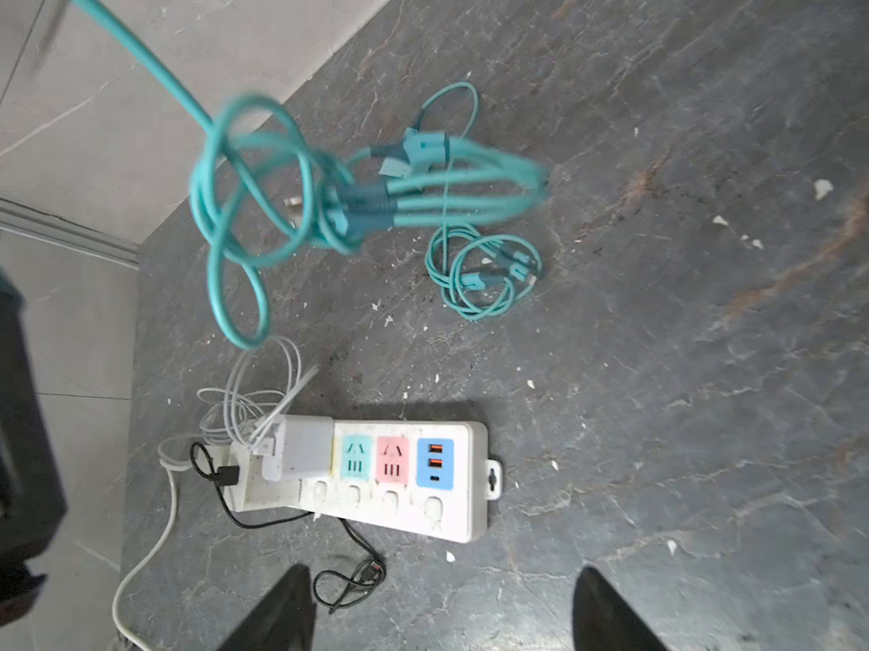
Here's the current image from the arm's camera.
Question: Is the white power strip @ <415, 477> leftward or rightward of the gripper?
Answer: The answer is left.

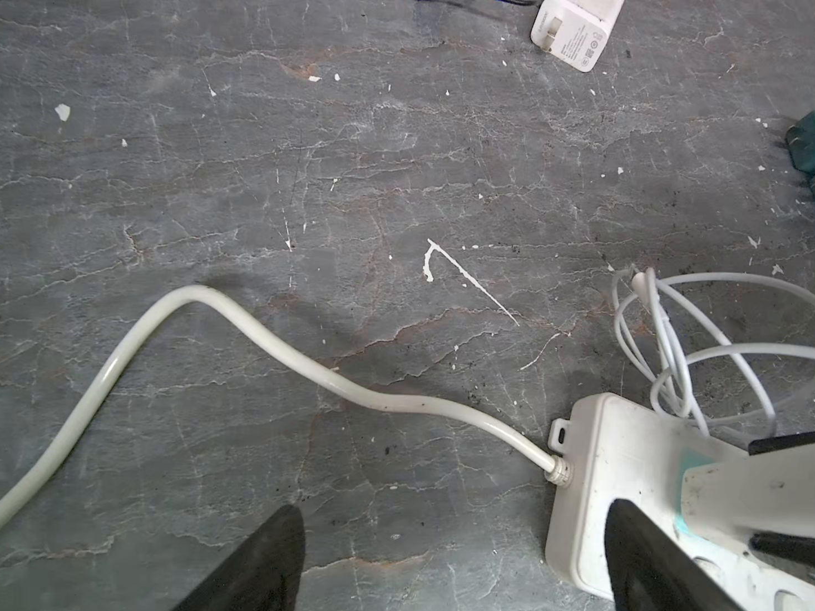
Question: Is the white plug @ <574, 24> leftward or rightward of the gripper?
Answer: The answer is right.

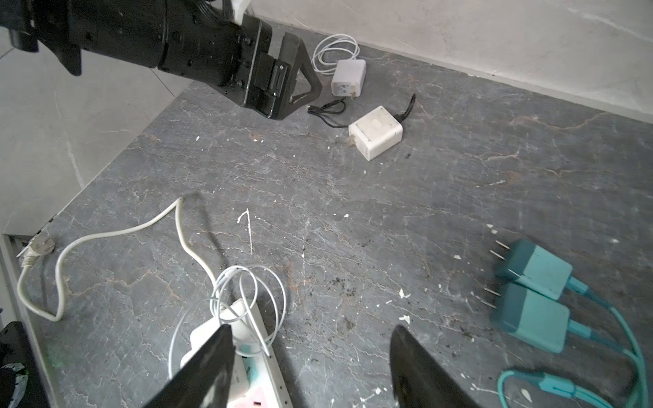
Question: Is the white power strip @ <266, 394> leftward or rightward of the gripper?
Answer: The answer is left.

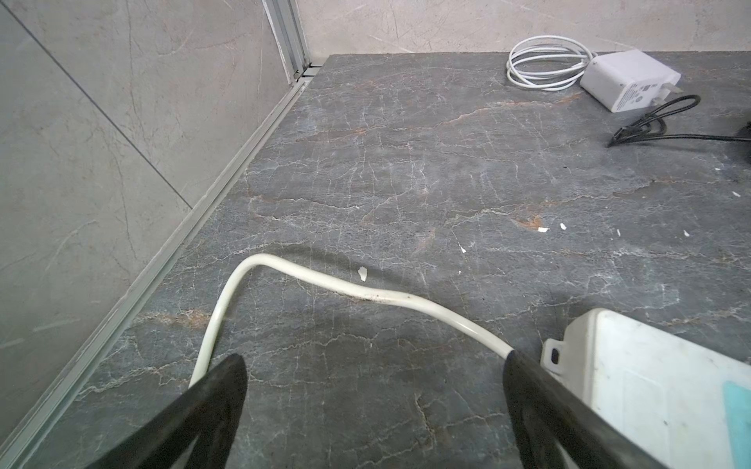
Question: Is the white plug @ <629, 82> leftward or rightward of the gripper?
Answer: The answer is right.

